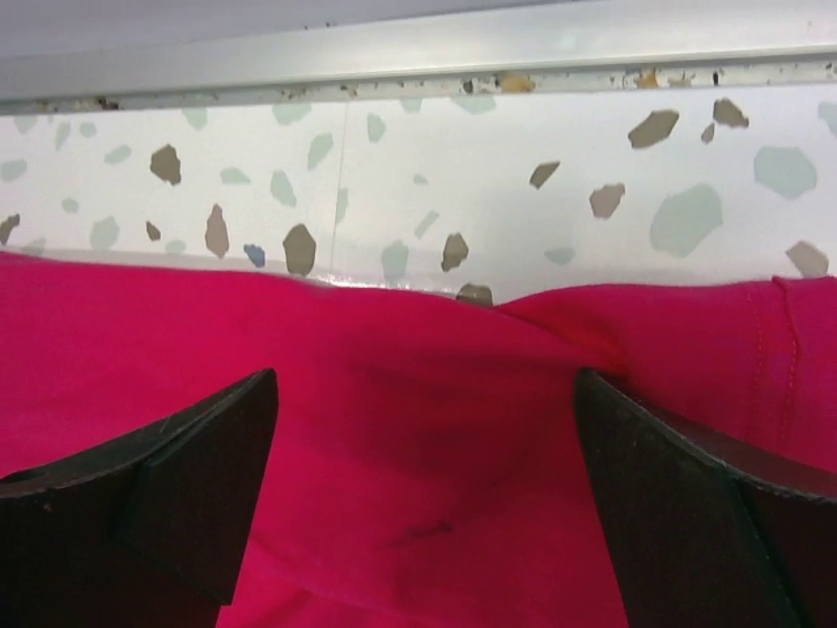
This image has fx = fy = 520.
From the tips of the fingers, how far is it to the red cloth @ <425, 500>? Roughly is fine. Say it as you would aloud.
Four centimetres
